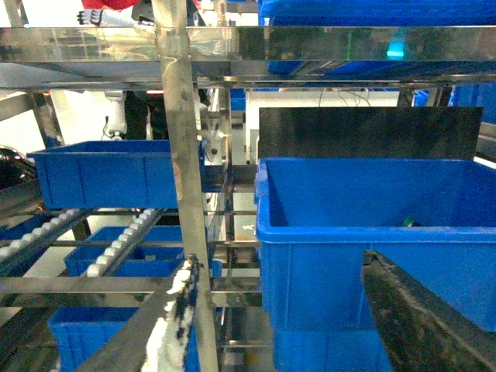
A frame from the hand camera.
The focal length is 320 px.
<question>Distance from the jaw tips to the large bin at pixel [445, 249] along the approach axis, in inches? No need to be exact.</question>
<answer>8 inches</answer>
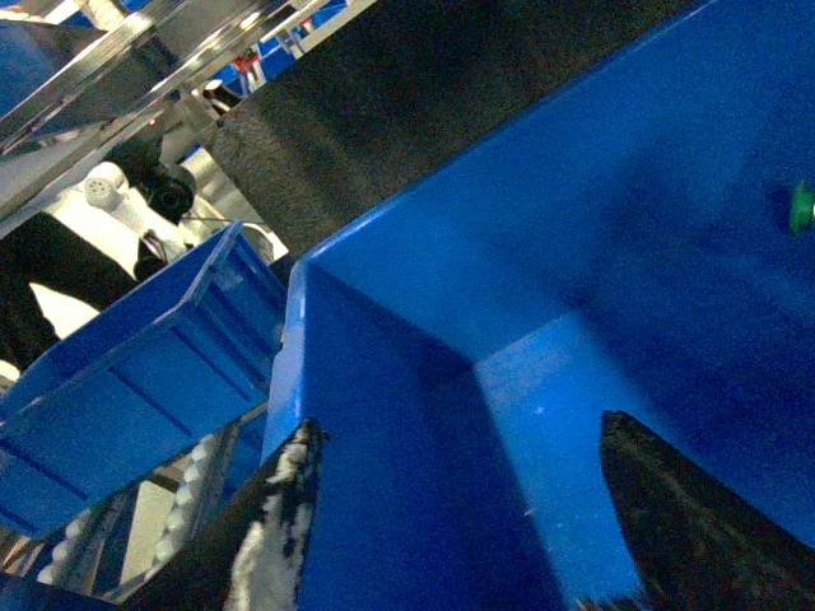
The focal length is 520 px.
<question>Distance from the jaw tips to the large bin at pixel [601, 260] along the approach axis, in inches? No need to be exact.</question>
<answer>12 inches</answer>
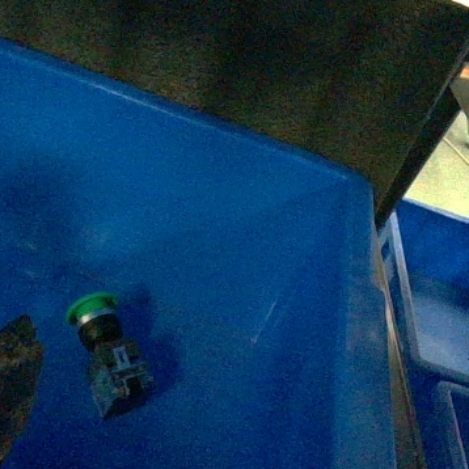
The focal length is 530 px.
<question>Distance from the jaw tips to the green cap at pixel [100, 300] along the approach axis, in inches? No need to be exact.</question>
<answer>8 inches</answer>
